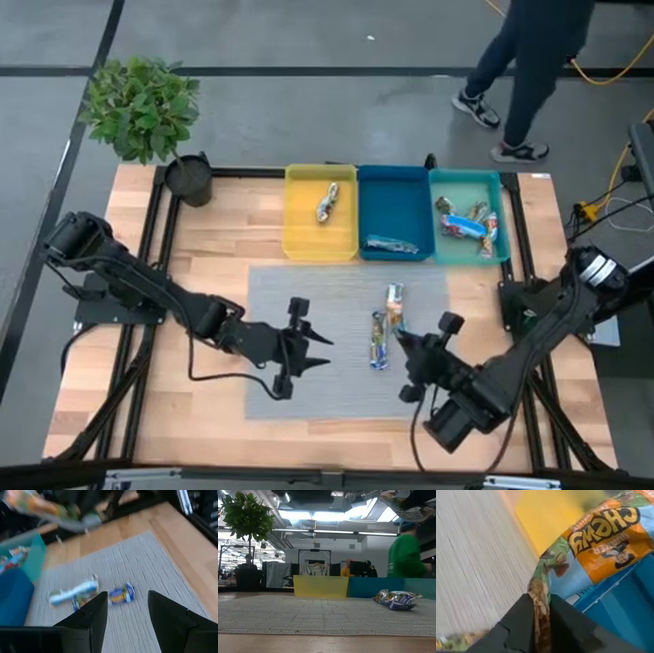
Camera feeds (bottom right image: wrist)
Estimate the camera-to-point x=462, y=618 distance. about 26.7 centimeters
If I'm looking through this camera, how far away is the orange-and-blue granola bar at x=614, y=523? about 9.9 centimeters
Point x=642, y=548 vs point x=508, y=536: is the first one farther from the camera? no
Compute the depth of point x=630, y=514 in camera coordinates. about 10.0 centimeters
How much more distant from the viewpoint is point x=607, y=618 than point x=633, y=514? about 24.6 centimeters
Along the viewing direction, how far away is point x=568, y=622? about 7.9 centimeters
